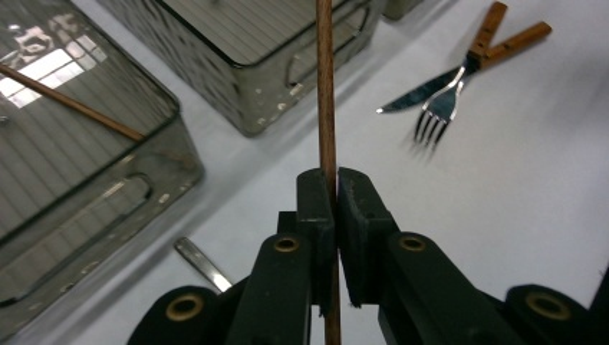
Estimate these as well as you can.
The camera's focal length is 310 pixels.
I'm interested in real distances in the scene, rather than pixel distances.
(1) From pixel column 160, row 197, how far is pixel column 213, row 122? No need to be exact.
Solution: Just about 7 cm.
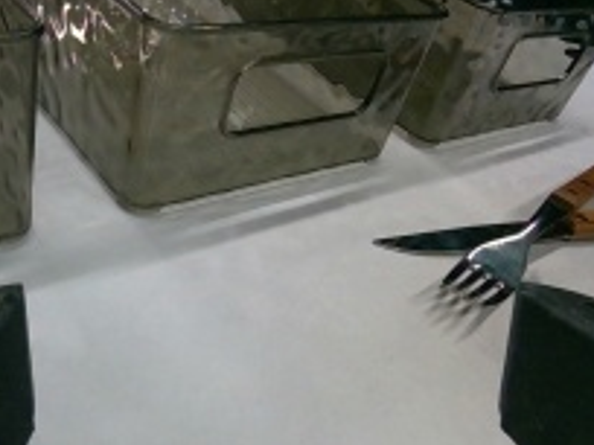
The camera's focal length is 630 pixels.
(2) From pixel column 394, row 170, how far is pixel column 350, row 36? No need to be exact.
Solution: Just about 10 cm.
